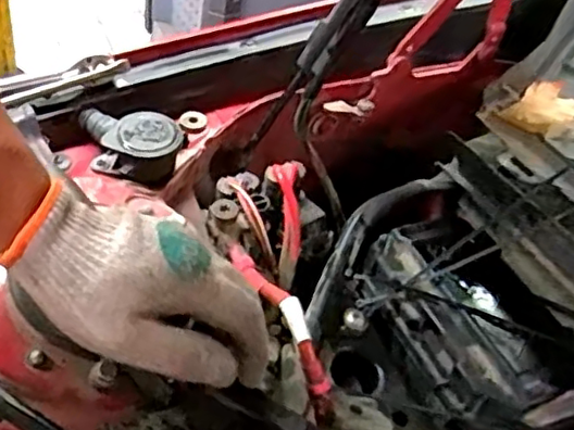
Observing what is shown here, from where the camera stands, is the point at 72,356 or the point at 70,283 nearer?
the point at 70,283

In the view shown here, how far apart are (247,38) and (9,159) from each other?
34.5 cm

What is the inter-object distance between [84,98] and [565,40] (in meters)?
0.435

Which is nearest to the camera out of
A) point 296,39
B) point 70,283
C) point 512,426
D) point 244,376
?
point 70,283

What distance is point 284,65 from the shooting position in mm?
630

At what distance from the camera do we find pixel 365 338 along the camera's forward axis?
0.536m

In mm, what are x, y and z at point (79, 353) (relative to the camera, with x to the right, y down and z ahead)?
(-134, 90, 423)

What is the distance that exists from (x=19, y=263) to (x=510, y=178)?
0.394 meters

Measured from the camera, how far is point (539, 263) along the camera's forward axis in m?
0.593

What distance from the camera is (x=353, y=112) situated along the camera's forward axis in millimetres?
637

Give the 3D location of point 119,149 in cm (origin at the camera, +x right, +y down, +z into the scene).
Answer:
(-13.3, -5.2, 51.7)

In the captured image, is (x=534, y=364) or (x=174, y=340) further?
(x=534, y=364)

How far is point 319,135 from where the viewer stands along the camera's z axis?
647 mm

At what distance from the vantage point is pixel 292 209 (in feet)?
1.762

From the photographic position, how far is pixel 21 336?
1.361ft

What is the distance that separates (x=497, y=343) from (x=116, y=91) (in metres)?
0.361

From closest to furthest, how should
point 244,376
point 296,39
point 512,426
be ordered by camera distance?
point 244,376 < point 512,426 < point 296,39

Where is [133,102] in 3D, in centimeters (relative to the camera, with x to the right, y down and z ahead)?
(-13.6, -9.9, 57.6)

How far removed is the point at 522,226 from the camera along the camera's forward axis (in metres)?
0.595

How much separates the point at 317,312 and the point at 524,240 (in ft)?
0.624

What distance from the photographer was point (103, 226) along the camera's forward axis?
36.8cm

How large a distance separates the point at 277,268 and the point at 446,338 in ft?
0.430

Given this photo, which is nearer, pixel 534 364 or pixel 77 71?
pixel 534 364
